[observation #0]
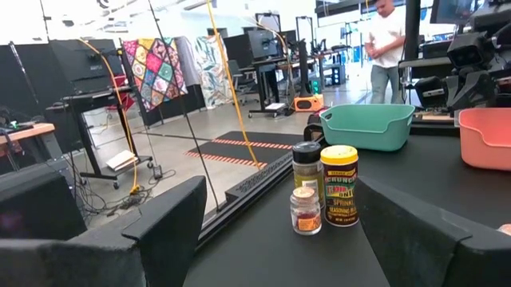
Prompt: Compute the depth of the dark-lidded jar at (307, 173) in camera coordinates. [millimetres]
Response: 394 mm

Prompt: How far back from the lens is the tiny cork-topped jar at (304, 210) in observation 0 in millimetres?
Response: 352 mm

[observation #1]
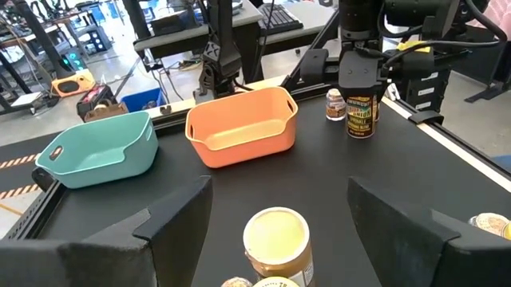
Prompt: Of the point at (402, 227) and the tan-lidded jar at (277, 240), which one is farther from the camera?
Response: The tan-lidded jar at (277, 240)

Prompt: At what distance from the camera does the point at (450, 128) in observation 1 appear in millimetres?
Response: 1803 mm

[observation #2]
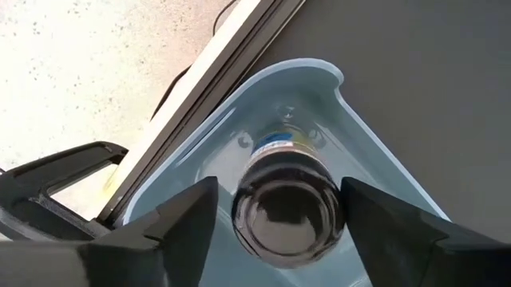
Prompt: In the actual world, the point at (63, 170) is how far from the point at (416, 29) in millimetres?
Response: 293 mm

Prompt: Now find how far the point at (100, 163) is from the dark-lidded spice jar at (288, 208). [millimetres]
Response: 210 mm

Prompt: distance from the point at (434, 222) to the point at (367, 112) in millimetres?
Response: 143 mm

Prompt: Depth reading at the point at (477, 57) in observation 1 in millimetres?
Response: 2169 mm

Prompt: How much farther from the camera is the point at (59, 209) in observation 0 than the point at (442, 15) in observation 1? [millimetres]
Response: 1174 mm

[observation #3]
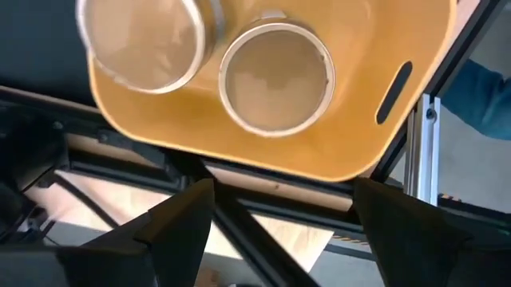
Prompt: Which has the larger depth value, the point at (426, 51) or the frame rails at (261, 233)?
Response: The frame rails at (261, 233)

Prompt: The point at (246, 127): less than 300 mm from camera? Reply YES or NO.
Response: YES

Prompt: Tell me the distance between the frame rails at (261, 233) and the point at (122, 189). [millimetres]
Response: 221 mm

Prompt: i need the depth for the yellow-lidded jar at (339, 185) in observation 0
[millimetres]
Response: 353 mm

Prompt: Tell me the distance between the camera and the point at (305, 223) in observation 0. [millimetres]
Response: 357 mm

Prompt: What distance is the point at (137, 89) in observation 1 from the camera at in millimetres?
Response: 3114 mm

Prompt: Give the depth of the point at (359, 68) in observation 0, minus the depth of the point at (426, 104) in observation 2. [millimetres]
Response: 4822 mm

